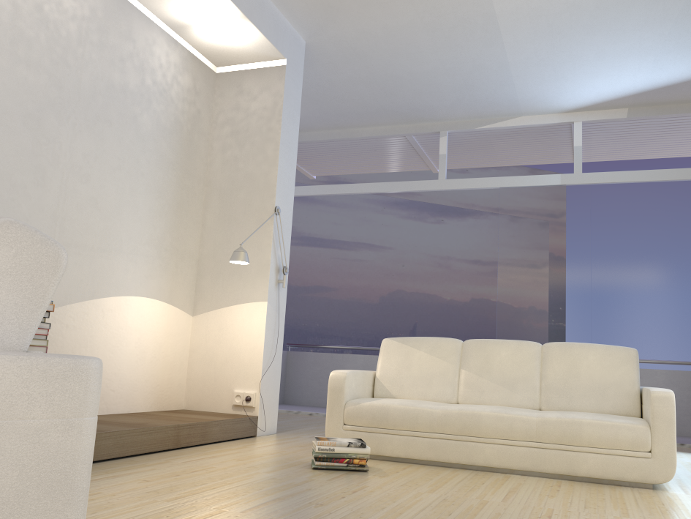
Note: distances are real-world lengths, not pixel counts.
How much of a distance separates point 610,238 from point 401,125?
2804mm

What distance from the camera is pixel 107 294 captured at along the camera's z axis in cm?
463

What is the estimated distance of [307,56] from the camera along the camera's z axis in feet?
21.0

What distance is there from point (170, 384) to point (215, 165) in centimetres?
194

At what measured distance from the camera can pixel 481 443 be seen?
404 cm

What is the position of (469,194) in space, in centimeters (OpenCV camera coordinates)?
(271, -142, 1409)

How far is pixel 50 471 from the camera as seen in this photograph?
1.16 metres

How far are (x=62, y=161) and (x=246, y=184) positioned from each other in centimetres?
171

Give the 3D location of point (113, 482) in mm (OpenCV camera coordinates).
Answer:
(-1074, 1034, 3023)

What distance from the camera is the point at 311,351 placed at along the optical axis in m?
12.0

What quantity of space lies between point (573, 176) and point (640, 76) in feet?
4.15

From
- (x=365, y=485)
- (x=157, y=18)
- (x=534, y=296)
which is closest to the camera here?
(x=365, y=485)

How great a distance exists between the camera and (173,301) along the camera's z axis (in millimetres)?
5357

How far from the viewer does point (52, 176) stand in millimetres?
4171

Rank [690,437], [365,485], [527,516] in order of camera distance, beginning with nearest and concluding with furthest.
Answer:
[527,516] → [365,485] → [690,437]

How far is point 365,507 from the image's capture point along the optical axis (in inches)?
109

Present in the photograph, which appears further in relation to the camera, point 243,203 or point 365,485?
point 243,203

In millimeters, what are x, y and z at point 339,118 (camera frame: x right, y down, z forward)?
(-71, -1720, 7949)

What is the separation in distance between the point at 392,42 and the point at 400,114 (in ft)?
5.61

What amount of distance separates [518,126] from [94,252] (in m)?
5.04

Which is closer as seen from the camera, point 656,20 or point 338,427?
point 338,427

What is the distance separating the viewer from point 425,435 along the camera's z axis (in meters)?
4.17

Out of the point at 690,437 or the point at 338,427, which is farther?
the point at 690,437
